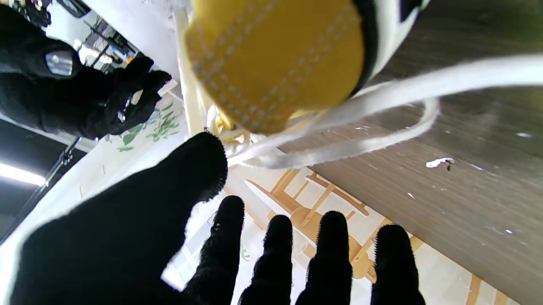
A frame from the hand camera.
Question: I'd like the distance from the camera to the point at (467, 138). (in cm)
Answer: 12.2

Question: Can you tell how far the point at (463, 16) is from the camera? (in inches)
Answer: 3.0

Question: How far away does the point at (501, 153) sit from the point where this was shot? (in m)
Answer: 0.114

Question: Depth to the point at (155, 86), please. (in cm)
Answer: 18.8

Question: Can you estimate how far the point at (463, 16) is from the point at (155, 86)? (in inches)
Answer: 7.5

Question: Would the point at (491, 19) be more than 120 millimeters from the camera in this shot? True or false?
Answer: False

